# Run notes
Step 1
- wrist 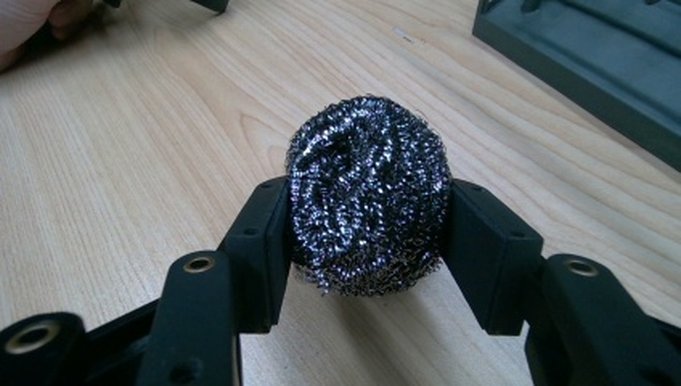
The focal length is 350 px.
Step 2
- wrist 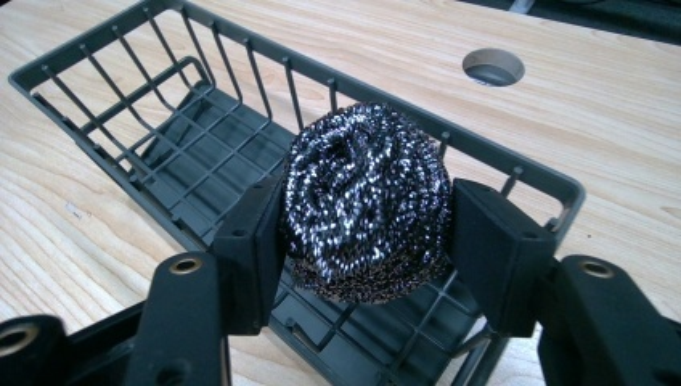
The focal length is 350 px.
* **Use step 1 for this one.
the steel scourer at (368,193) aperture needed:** 41 millimeters
